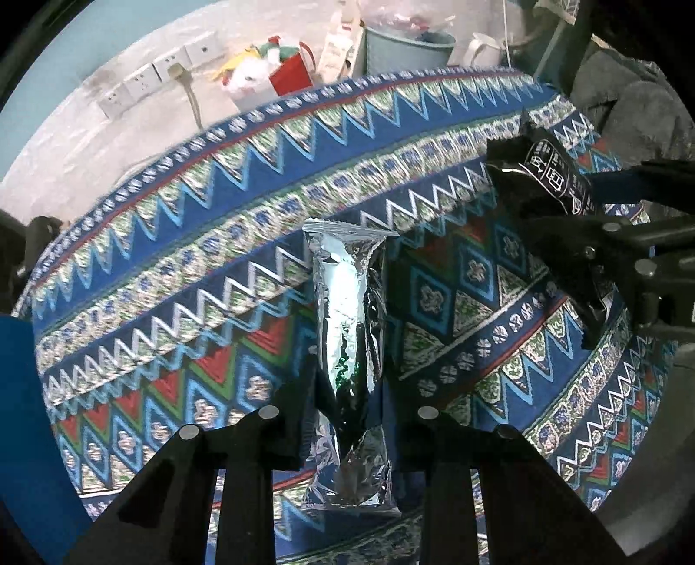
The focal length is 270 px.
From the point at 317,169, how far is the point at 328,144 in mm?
20

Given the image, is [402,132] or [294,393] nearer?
[294,393]

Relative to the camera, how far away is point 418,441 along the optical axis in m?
0.065

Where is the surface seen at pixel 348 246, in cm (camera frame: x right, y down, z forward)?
(0.1, -1.7, 9.9)

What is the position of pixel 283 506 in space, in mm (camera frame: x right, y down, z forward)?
(-33, 112, 104)

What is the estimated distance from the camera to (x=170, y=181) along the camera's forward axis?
13.8 centimetres

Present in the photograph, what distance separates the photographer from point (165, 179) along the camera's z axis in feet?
0.451

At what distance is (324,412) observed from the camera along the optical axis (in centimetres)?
9.5

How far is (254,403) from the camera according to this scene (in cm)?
12.0

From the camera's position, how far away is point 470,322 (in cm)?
13.0

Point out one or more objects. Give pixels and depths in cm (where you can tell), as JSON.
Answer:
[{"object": "long silver foil snack packet", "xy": [347, 347], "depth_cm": 9.3}, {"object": "blue box wall", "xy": [17, 391]}, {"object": "patterned tablecloth", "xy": [173, 270], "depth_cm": 13.4}]

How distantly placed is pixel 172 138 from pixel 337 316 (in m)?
0.809

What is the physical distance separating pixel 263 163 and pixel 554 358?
0.217 meters

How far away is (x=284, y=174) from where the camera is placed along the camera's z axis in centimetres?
14.7

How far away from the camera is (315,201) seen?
14.6cm

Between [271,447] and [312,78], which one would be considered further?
[312,78]

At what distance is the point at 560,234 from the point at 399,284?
0.274 feet

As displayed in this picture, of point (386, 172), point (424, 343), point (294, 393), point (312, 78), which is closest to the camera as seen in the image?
point (294, 393)
